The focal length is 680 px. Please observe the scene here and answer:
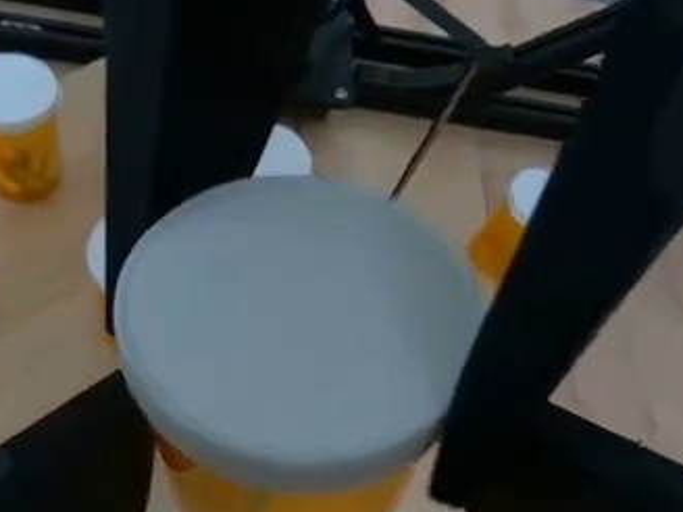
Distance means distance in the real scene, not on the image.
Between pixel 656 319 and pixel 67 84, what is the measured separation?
1.363 feet

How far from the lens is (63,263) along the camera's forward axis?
1.090ft

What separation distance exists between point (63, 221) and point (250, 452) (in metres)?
0.310

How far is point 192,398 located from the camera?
72mm

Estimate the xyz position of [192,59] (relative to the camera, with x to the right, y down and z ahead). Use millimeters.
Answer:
(-21, -27, 92)

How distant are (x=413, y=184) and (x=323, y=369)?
423 millimetres

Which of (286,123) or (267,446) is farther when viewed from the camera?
(286,123)

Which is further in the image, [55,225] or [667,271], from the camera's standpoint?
[667,271]

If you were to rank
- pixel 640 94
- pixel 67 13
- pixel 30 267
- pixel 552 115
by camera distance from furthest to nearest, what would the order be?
pixel 552 115 > pixel 67 13 > pixel 30 267 > pixel 640 94

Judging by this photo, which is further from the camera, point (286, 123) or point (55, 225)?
point (286, 123)

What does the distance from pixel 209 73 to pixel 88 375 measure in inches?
9.68

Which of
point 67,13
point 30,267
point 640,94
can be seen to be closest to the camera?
point 640,94

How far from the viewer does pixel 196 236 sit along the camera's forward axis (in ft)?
0.283

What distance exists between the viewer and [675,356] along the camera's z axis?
0.471 metres

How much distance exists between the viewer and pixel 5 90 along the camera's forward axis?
0.982 ft

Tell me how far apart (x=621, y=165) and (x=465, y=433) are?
32mm

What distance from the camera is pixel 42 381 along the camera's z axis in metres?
0.297

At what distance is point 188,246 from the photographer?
8.5cm

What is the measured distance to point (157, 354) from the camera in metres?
0.075

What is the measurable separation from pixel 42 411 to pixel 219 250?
0.249 metres

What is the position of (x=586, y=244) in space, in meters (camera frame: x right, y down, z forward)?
(0.023, -0.001, 0.069)

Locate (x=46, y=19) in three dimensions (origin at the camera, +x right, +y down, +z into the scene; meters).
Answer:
(-0.210, -0.169, 0.461)

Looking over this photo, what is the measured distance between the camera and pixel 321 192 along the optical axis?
0.310ft
